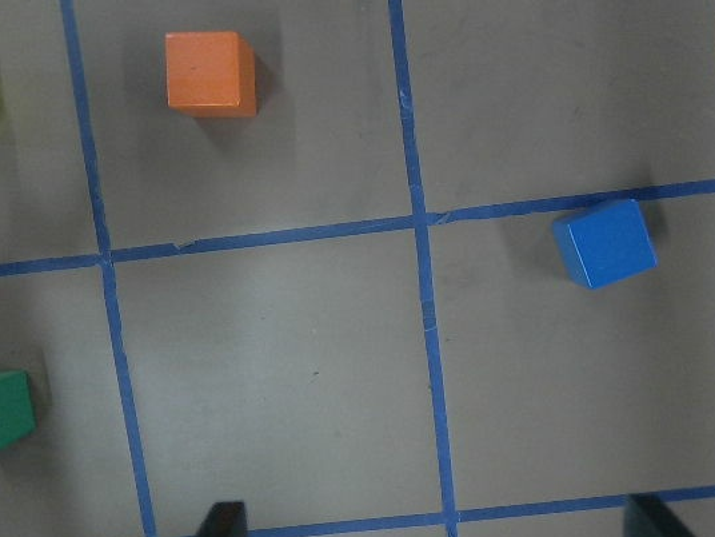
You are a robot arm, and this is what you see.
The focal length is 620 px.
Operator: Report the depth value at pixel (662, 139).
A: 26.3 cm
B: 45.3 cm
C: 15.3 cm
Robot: B
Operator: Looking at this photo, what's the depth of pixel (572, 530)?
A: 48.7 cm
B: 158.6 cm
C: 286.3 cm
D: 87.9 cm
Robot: A
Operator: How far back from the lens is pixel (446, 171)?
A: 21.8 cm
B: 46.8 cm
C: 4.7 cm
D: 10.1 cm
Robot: B
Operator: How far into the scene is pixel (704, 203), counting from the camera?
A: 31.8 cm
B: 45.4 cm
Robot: B
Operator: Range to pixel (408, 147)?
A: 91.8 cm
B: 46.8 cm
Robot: B
